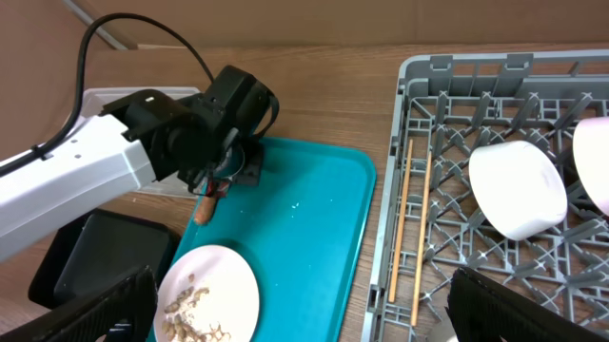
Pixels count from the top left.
Prompt: Can you tell me the distance from the gripper's fingers to the cup near 515,177? Measure in inches. Roughly is fine. Number only.
Response: 13

